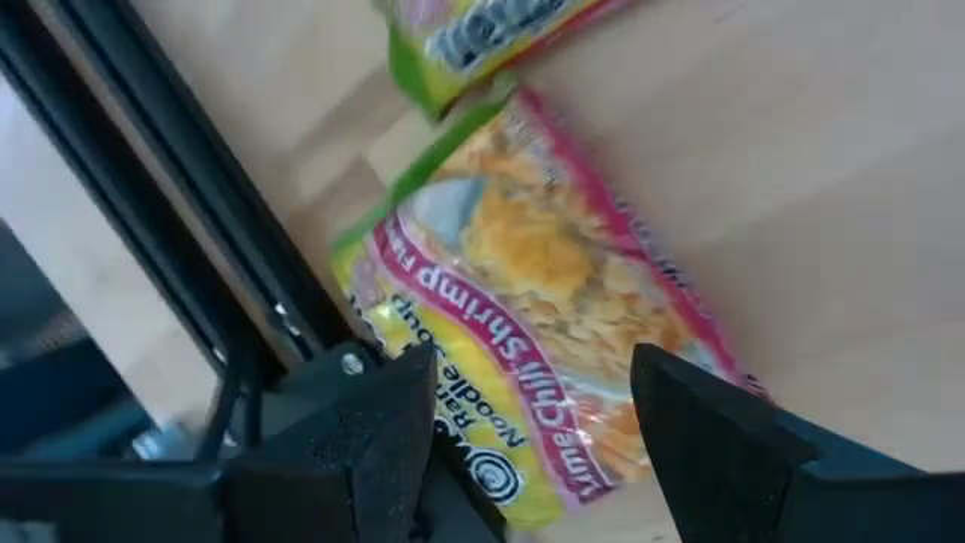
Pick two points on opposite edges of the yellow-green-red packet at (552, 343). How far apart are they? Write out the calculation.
Real size ≈ 12.5 cm
Endpoints: (417, 160), (650, 475)
Apparent size = sqrt((650 - 417)^2 + (475 - 160)^2) = 392 px
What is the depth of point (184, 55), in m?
0.20
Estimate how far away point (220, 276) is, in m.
0.22
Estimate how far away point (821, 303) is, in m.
0.14
